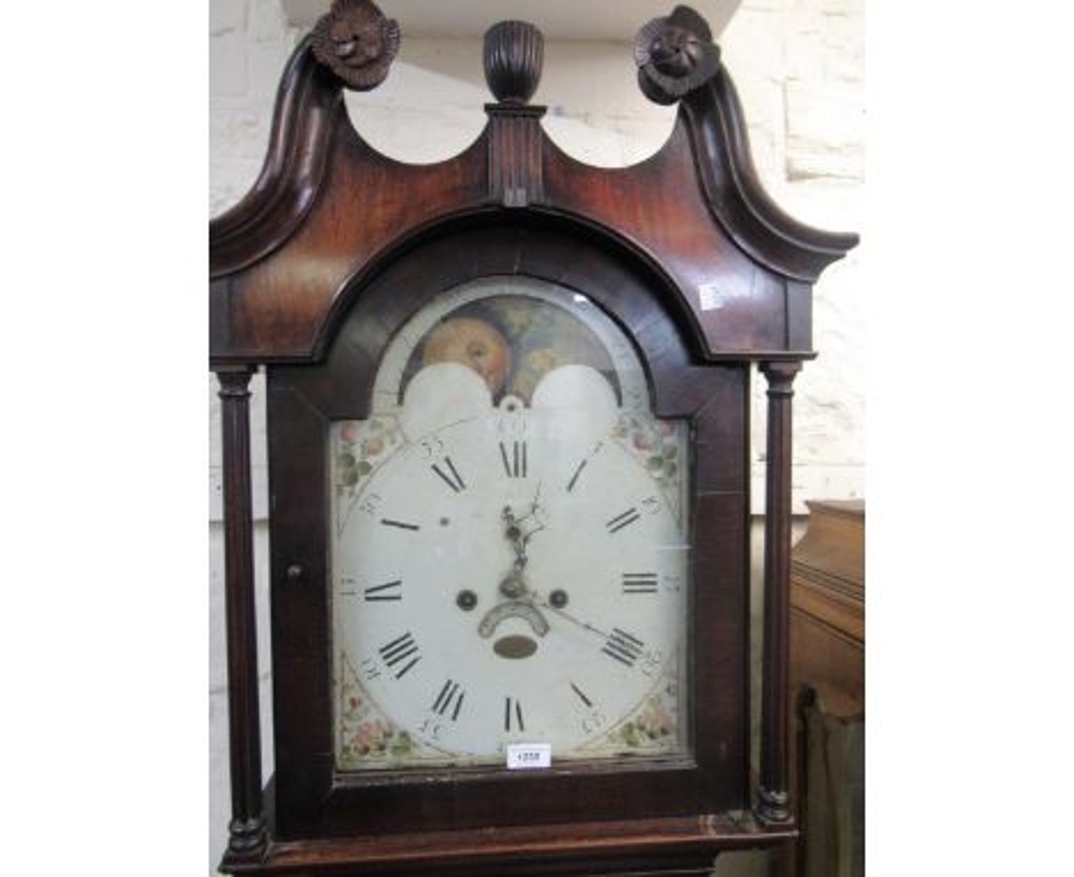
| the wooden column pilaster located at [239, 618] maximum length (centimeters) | 47 |
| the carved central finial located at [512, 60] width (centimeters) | 6 |
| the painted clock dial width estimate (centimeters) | 36 |
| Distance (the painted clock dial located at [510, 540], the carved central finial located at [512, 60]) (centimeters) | 47 |
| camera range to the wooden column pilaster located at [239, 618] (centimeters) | 89 |
